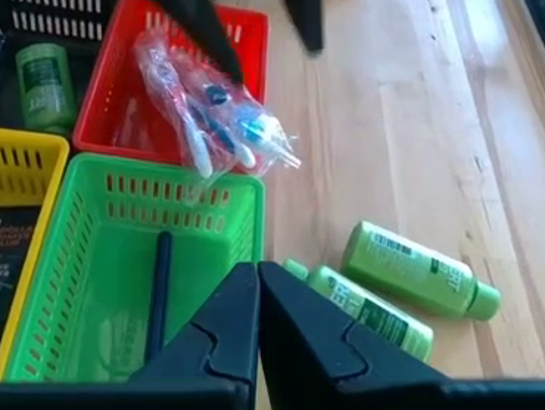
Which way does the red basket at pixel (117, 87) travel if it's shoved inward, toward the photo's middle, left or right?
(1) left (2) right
2
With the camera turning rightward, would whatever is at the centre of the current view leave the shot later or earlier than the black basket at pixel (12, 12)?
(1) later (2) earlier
1
